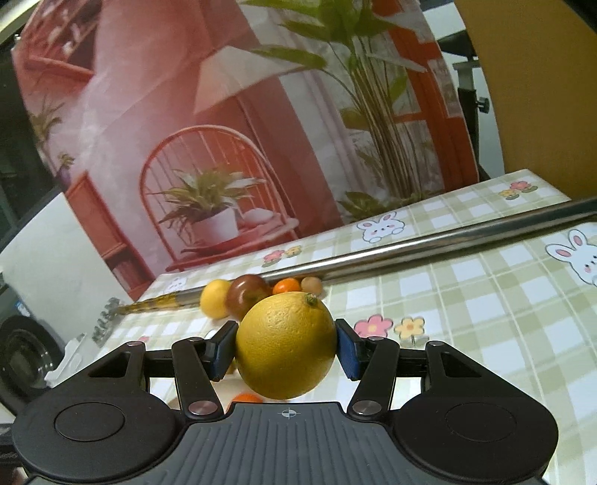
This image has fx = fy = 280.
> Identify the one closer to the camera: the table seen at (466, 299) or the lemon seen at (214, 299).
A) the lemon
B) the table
B)
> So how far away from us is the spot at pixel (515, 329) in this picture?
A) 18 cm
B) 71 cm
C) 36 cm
A)
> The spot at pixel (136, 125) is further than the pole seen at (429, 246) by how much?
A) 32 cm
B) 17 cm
A)
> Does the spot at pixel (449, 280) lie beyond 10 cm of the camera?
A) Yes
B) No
A)
